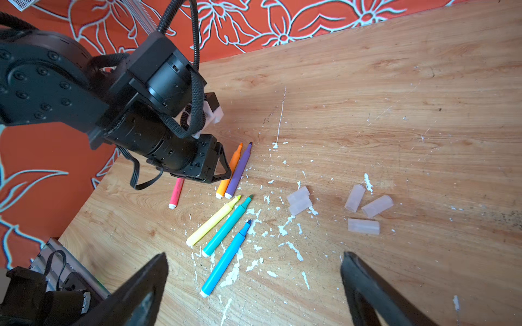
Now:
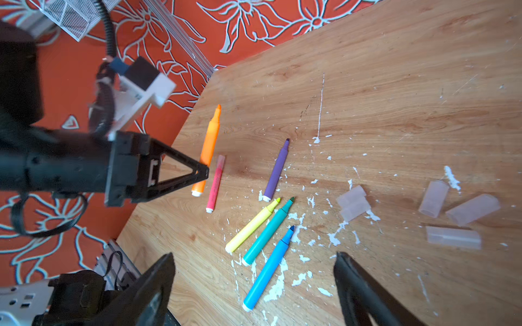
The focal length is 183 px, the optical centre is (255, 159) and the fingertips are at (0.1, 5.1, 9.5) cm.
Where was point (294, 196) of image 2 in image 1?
[252, 194]
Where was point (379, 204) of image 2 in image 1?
[318, 202]
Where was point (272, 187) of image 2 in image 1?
[234, 185]
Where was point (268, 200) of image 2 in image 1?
[229, 197]
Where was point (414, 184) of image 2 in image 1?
[344, 186]
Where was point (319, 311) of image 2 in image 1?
[267, 290]
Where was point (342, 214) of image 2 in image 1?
[290, 210]
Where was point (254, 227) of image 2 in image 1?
[215, 222]
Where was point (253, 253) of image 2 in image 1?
[213, 245]
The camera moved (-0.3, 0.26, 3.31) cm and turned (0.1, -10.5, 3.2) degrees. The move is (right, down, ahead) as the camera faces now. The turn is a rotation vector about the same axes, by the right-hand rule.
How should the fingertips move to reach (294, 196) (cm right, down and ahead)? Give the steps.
In image 1: (252, 194)
Lens distortion: small
Without the rotation = (252, 194) rotated by (-0.1, 10.5, -3.2) degrees = (288, 194)
Parallax in x = 288 - 294 = -6 px, too small to triangulate
Depth ≈ 30.4 cm
Right of the camera ≈ 6.4 cm
Down from the camera ≈ 5.8 cm
Offset = (right, down, depth) - fingertips = (6.4, 5.8, 30.4) - (0.1, 5.1, 9.5) = (6.3, 0.7, 20.9) cm
Between the fingers? no
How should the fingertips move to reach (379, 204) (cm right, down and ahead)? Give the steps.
In image 1: (318, 202)
Lens distortion: small
Without the rotation = (318, 202) rotated by (-0.1, 10.5, -3.2) degrees = (361, 201)
Parallax in x = 361 - 379 = -18 px
Pixels from centre = 361 - 255 = 106 px
Depth = (focal length * move right - pixels from centre * move ahead) / parallax = (183 * (-0.3) - 106 * 3.31) / (-18) = (-54.9 - 350.86) / (-18) = -405.76 / (-18) = 22.5 cm
Right of the camera ≈ 15.3 cm
Down from the camera ≈ 5.3 cm
Offset = (right, down, depth) - fingertips = (15.3, 5.3, 22.5) - (0.1, 5.1, 9.5) = (15.2, 0.2, 13.0) cm
Between the fingers? no
